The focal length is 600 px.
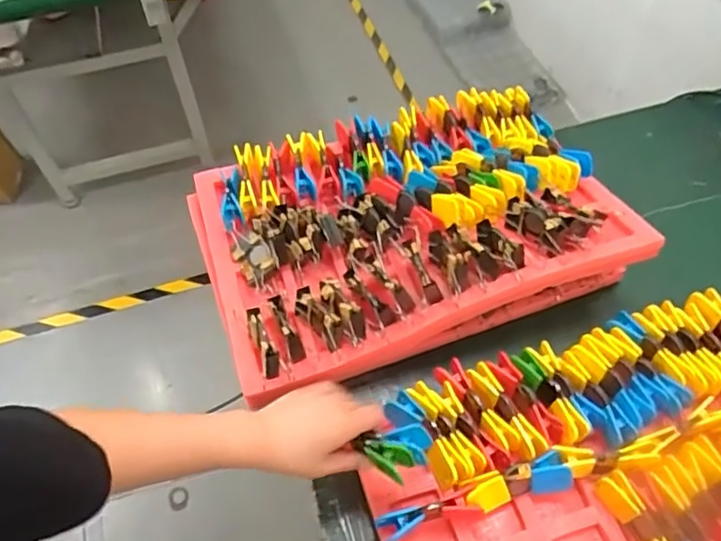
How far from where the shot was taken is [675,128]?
92.3cm

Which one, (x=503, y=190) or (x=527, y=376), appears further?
(x=503, y=190)

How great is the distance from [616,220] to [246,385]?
45.9 centimetres

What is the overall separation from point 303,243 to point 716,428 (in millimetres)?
487

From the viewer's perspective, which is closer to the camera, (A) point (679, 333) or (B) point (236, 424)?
(B) point (236, 424)

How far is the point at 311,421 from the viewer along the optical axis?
52.9 cm

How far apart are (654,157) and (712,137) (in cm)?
9.7

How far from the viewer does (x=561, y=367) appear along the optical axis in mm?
654

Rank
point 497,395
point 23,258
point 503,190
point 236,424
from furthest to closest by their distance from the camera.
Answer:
point 23,258 > point 503,190 > point 497,395 > point 236,424

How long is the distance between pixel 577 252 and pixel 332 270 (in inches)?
11.12

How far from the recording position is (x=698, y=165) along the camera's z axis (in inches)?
35.21

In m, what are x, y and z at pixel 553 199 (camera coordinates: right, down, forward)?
(0.231, -0.084, 0.715)

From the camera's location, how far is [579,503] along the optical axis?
607 millimetres

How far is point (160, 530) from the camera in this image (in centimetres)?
135.7

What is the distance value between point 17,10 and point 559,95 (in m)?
1.674

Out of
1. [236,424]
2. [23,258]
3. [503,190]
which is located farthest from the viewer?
[23,258]

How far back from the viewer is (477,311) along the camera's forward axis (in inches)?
25.96

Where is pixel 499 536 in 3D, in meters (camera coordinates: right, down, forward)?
(0.137, 0.264, 0.593)

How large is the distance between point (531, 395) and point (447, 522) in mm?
158

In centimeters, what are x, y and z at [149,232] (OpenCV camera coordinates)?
(-67.2, -12.1, 189.8)

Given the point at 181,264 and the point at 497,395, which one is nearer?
the point at 497,395

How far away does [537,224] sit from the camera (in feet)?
2.252

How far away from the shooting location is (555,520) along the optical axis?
601 mm
